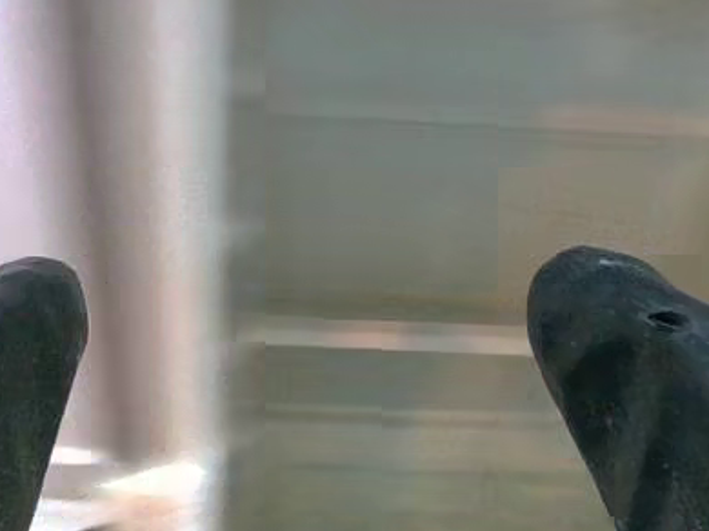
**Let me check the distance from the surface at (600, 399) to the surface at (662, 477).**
Around 13 mm, point to point.

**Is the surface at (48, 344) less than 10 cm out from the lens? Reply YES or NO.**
YES.

